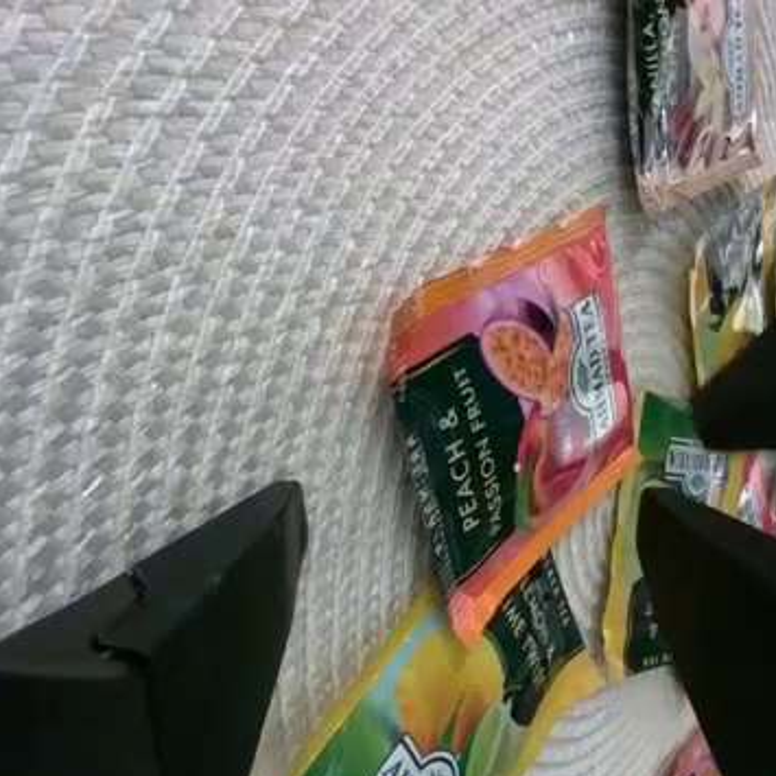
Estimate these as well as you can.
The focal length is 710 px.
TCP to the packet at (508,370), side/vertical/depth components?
Estimate: 0.6 cm to the right, 1.6 cm up and 2.8 cm forward.
